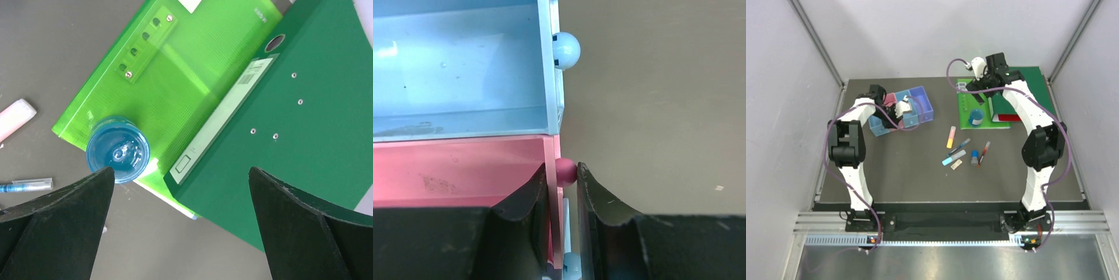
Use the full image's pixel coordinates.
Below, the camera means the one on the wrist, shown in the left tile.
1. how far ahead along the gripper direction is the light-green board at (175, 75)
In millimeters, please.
It's 184 millimeters.
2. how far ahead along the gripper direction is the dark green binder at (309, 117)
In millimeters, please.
It's 129 millimeters.
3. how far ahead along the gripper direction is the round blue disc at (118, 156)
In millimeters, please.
It's 59 millimeters.
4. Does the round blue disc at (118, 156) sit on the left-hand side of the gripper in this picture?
yes
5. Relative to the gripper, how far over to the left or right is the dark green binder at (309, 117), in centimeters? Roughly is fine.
Something like 16 centimeters right.
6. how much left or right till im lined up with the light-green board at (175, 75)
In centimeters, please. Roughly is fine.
It's 1 centimeter left.
